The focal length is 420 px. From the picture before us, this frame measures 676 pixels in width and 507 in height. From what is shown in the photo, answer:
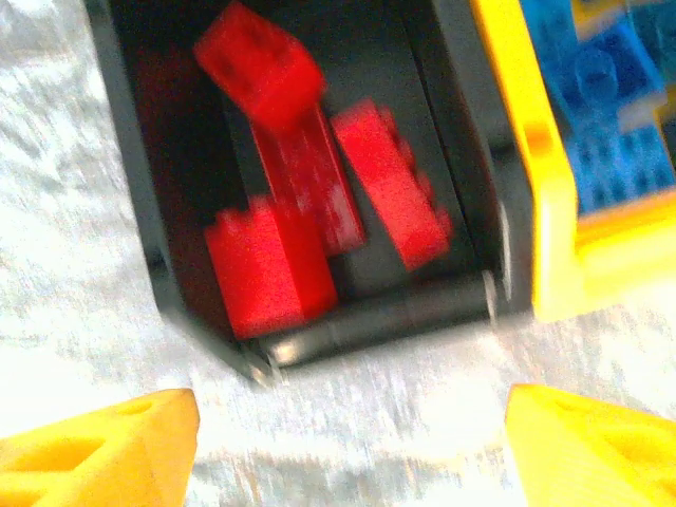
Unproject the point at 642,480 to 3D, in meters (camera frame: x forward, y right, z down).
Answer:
(0.054, 0.040, 0.030)

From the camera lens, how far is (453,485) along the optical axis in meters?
0.19

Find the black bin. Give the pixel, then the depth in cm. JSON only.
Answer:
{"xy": [127, 180], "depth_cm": 13.7}

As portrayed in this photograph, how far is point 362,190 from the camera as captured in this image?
19.2cm

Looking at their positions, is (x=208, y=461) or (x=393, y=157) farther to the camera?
(x=208, y=461)

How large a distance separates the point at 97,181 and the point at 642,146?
0.26 m

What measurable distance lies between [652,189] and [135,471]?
0.18m

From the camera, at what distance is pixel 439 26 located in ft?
0.39

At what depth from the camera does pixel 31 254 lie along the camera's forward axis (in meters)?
0.24

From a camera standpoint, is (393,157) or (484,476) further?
(484,476)

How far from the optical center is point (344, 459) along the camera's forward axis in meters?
0.20

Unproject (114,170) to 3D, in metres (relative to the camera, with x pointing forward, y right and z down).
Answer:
(0.226, -0.126, -0.046)

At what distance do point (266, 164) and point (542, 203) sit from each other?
0.11 m

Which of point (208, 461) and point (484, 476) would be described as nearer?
point (484, 476)

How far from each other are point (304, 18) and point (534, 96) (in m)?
0.14

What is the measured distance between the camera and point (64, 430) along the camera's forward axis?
0.07 metres

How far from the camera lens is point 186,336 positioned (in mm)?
144

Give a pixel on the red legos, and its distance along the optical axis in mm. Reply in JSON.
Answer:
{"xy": [280, 269], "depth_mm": 150}

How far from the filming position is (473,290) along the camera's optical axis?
0.487 ft
